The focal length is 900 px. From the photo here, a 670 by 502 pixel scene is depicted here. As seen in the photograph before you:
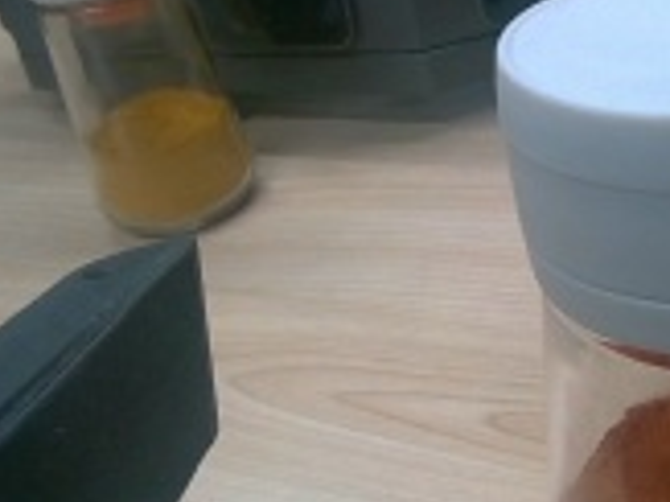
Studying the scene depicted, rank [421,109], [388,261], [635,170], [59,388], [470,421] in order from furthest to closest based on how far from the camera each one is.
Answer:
1. [421,109]
2. [388,261]
3. [470,421]
4. [635,170]
5. [59,388]

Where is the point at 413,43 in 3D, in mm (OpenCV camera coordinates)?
(40, -105, 451)

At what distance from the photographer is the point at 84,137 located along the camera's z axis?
0.437 meters

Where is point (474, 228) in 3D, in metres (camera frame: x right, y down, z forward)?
(0.062, -0.010, 0.390)

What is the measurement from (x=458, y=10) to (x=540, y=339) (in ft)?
0.660

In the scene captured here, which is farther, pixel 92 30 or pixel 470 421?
pixel 92 30

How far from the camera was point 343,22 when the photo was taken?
46.6cm

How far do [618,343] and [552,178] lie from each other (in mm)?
30

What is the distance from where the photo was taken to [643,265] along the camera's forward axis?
0.413 feet

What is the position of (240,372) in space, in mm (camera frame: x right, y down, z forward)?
(-32, 44, 345)

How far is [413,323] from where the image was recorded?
0.343 metres

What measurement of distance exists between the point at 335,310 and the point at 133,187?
0.126 meters

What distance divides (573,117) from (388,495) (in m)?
0.180

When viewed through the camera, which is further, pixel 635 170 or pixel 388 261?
pixel 388 261

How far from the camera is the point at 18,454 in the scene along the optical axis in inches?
2.79

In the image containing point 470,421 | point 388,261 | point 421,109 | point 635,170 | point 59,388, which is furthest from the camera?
point 421,109

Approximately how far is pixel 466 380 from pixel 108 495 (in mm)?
236

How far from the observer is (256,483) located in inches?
11.58

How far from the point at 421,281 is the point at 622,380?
0.221 m

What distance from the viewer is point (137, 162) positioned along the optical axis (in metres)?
0.428

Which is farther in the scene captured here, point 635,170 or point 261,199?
point 261,199

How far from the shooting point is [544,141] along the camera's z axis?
5.04 inches

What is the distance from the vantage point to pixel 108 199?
0.447 meters
